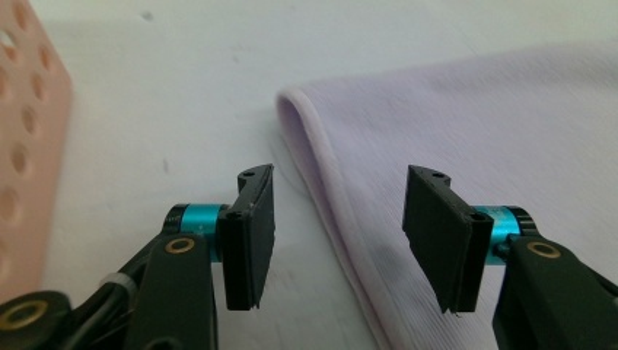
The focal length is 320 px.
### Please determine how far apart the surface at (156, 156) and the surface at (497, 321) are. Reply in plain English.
The Euclidean distance from the surface at (156, 156) to the surface at (497, 321) measures 12.4 centimeters.

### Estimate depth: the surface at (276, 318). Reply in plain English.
The depth of the surface at (276, 318) is 10.1 centimeters.

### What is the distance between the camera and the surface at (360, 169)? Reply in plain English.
The surface at (360, 169) has a depth from the camera of 13.8 centimeters.

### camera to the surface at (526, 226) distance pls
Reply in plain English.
Looking through the camera, the surface at (526, 226) is about 7.5 centimeters away.

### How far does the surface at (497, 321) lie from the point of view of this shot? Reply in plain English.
The estimated depth of the surface at (497, 321) from the camera is 6.8 centimeters.

